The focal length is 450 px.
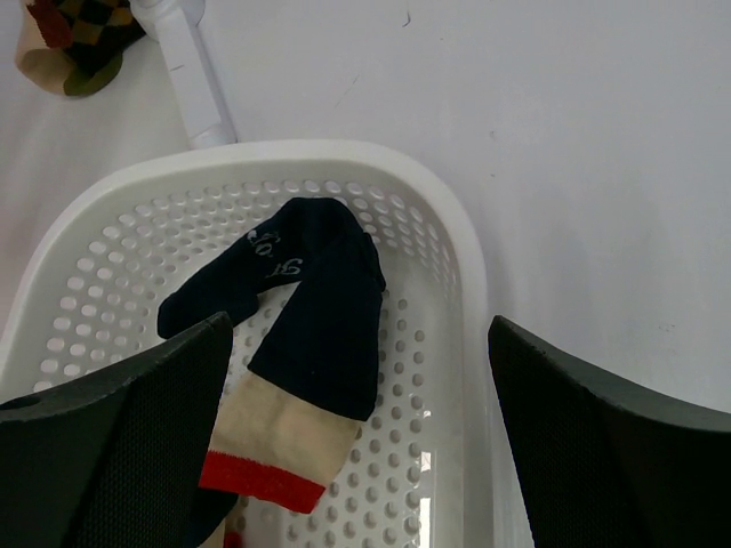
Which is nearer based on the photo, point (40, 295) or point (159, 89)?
point (40, 295)

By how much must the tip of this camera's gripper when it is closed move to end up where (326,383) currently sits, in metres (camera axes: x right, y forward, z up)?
(-0.017, 0.067, -0.035)

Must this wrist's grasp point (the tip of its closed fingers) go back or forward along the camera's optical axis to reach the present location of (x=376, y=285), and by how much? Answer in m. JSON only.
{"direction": "forward", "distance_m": 0.074}

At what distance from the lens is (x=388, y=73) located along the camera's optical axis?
31.4 centimetres

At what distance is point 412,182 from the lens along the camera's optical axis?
0.598ft

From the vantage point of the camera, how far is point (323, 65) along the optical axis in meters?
0.334

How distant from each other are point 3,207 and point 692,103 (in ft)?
1.728

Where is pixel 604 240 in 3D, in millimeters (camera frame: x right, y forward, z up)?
(127, 237, 18)

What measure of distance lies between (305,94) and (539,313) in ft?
0.744

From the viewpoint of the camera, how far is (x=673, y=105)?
24.9 cm

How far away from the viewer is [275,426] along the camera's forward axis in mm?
217

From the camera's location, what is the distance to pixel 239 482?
20.3 centimetres

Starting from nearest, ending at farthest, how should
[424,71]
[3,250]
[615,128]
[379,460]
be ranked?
[379,460] < [615,128] < [424,71] < [3,250]

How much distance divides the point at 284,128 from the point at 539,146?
176 mm

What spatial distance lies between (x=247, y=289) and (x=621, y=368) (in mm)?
194

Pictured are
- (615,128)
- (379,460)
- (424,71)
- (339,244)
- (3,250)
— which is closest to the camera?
(339,244)

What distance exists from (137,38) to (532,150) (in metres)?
0.374

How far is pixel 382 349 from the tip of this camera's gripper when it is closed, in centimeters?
10.3

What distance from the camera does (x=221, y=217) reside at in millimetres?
257

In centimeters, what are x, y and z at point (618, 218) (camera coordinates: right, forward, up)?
(13.5, 23.8, 3.0)

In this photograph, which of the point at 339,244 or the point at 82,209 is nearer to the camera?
the point at 339,244

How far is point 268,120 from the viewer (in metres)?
0.333

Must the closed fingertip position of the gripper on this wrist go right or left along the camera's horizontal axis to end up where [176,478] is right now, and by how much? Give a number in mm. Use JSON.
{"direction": "left", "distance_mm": 43}

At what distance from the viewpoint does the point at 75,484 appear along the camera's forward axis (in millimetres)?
70

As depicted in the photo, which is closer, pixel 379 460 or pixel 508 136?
pixel 379 460

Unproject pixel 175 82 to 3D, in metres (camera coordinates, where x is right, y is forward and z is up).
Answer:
(-0.150, 0.347, 0.149)

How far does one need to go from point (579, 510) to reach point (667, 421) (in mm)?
33
